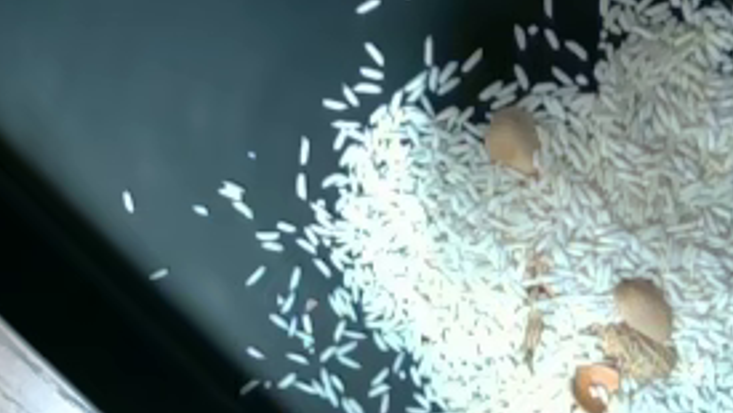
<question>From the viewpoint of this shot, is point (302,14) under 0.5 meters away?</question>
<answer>Yes.</answer>
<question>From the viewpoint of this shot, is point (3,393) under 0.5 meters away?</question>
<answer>Yes.</answer>
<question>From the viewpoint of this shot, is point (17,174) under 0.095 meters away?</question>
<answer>No.</answer>
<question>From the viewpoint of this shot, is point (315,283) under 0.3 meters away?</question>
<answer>Yes.</answer>
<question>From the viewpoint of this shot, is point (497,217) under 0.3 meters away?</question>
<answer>Yes.</answer>
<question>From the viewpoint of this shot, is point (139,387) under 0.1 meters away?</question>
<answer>No.</answer>
